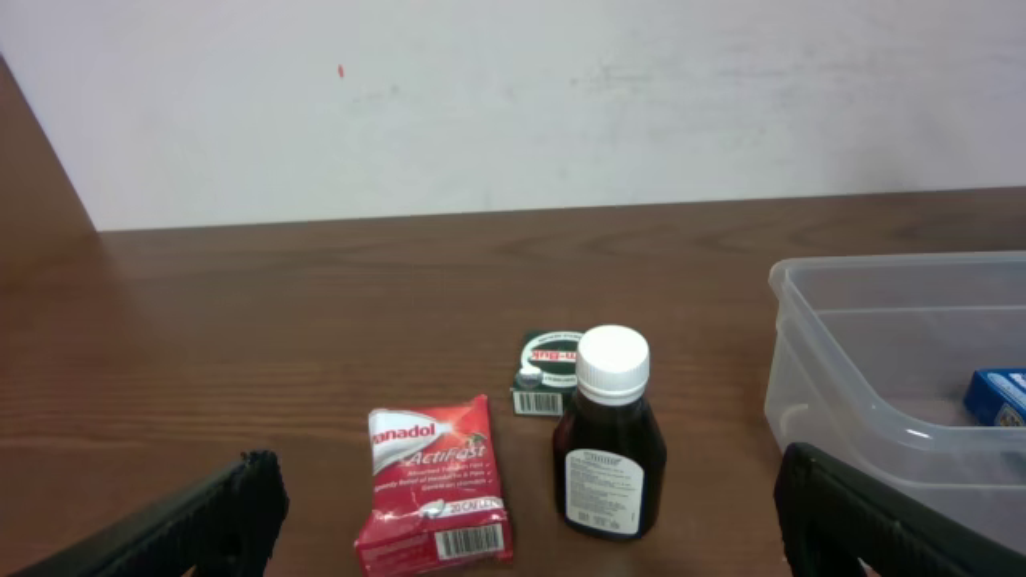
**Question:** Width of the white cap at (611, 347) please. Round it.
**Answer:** 3cm

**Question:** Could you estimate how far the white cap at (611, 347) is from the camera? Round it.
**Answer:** 21cm

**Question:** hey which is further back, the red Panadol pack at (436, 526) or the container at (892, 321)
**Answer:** the container

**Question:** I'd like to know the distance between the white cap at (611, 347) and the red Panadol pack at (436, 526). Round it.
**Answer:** 12cm

